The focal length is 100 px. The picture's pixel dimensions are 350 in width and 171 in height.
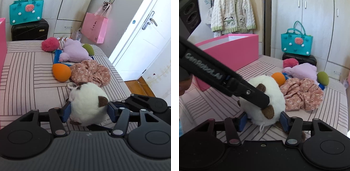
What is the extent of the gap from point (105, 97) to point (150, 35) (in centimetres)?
102.3

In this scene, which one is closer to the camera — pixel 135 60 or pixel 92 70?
pixel 92 70

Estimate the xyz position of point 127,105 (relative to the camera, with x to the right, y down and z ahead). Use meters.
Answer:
(0.081, 0.039, 0.177)

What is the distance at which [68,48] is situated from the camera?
253 mm

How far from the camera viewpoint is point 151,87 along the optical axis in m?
1.405

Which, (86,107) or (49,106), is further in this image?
(49,106)

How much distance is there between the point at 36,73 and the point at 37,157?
22.1 centimetres

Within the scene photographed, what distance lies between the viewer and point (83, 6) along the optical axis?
88.1cm

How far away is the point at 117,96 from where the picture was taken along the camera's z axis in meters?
0.273

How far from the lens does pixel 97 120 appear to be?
15.1cm

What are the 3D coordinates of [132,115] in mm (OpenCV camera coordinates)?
(50, 32, 92)

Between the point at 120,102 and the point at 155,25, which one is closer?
the point at 120,102

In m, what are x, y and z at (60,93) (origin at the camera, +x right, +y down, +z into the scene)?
(-0.056, 0.018, 0.215)

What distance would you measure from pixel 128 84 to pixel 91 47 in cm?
128.9

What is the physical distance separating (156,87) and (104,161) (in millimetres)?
1729

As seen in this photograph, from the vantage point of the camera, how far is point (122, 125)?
6.7cm

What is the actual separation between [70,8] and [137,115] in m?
1.178

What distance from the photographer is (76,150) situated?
4.3 centimetres

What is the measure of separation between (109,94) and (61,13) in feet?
3.454

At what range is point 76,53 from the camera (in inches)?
10.05

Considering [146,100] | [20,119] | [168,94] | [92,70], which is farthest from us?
[168,94]

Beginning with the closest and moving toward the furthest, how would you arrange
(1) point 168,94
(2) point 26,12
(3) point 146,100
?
(3) point 146,100
(2) point 26,12
(1) point 168,94

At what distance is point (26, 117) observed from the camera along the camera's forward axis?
0.078m
